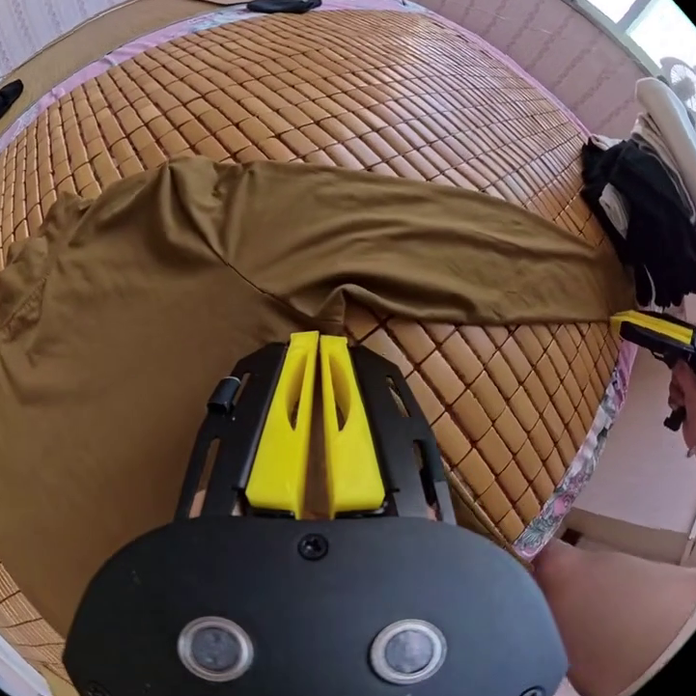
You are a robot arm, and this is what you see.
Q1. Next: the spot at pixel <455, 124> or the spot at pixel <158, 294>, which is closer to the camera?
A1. spot at pixel <158, 294>

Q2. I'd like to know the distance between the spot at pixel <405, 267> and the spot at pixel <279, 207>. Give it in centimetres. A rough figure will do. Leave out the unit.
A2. 10

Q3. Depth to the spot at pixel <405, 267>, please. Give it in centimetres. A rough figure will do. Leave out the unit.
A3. 19

